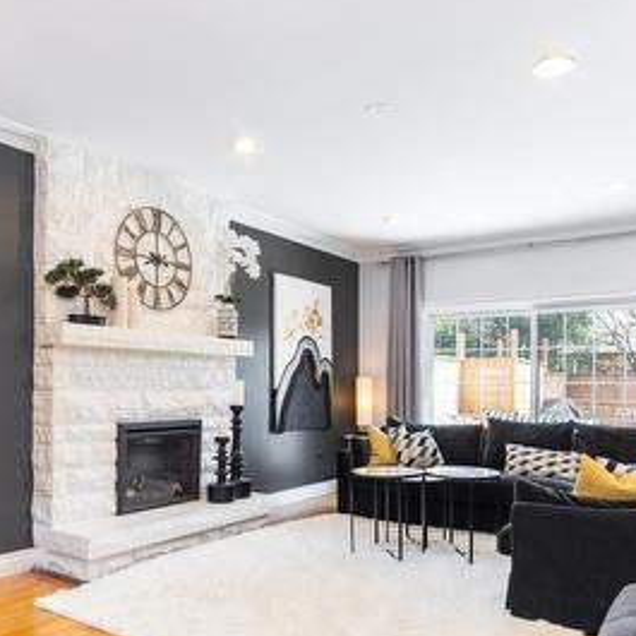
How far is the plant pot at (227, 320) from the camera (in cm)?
517.2
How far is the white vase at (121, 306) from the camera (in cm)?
437.1
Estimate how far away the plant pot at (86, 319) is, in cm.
402.7
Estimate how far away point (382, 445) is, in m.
5.266
